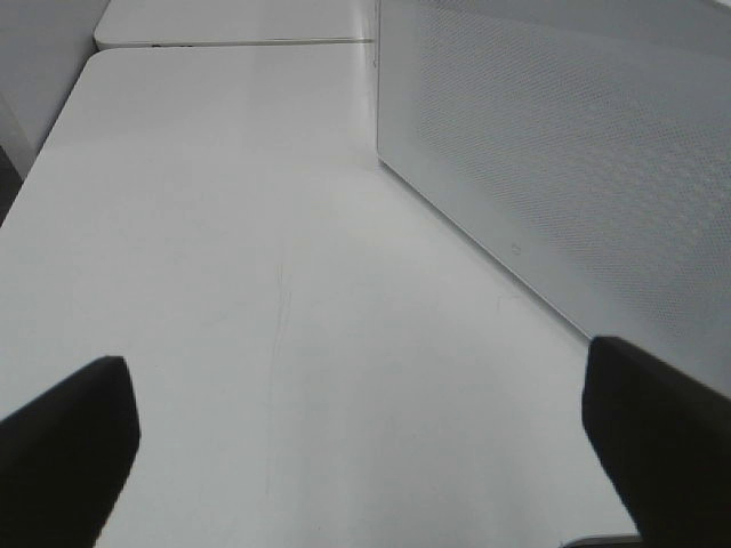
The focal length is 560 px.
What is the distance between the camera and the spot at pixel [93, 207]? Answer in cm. 51.0cm.
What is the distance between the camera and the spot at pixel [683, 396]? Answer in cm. 9.2cm.
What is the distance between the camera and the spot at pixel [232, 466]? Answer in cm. 35.5cm.
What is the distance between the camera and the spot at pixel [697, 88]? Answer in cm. 25.7cm.
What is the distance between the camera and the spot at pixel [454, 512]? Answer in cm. 33.4cm.
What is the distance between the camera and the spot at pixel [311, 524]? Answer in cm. 33.2cm.
